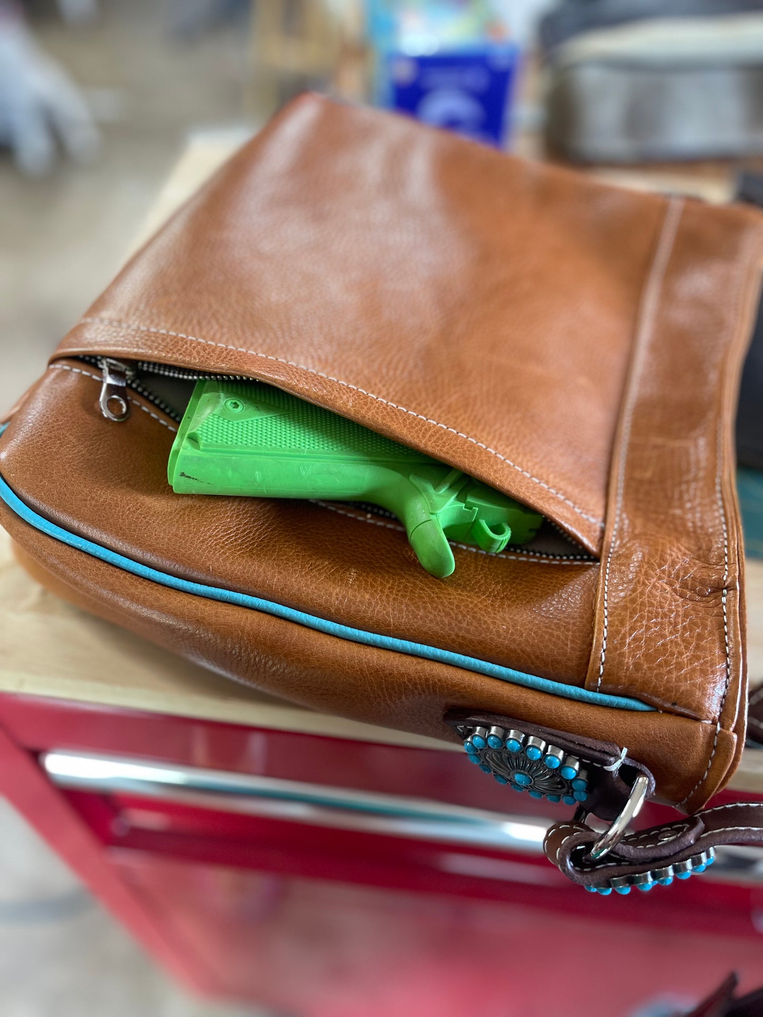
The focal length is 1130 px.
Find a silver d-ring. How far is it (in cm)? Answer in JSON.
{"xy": [622, 820], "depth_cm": 37.5}
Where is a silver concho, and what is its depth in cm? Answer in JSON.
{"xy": [527, 764], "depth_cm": 38.0}
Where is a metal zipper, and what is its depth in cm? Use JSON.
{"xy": [129, 380], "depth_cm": 41.8}
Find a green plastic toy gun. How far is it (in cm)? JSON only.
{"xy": [336, 470], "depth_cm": 39.6}
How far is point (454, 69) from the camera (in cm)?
72.0
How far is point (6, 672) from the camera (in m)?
0.455
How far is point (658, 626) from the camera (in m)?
0.387
